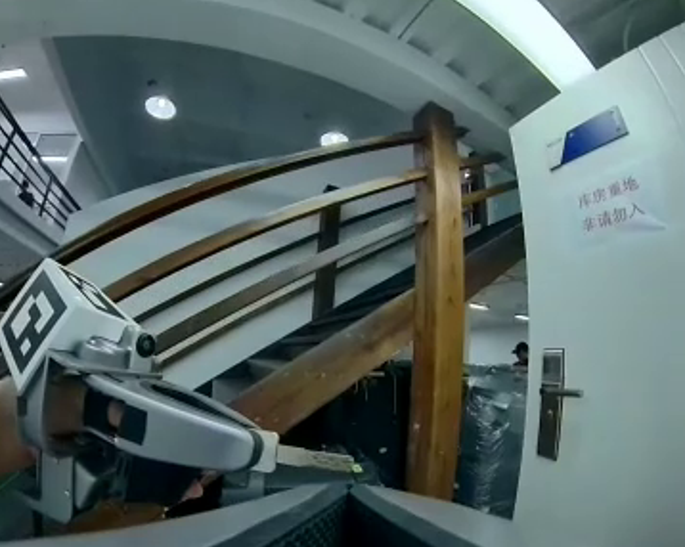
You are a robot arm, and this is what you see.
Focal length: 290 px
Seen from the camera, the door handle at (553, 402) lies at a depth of 67.7 centimetres.
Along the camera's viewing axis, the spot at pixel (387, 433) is 149.9 centimetres out.
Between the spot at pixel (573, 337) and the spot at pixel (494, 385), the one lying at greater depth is the spot at pixel (494, 385).
